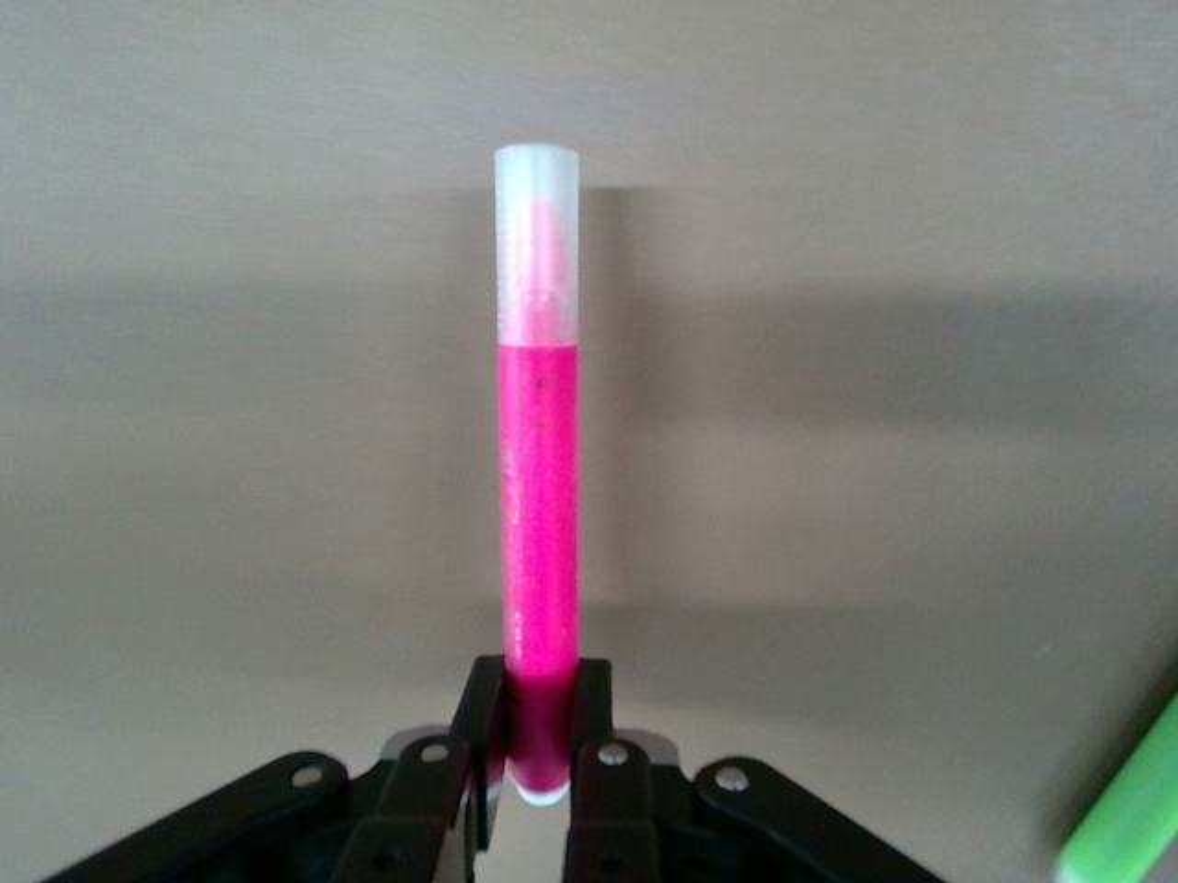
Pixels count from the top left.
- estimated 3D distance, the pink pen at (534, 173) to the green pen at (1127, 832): 21.0 centimetres
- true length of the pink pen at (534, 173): 12.7 centimetres
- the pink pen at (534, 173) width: 1.4 centimetres
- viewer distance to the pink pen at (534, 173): 12.3 centimetres
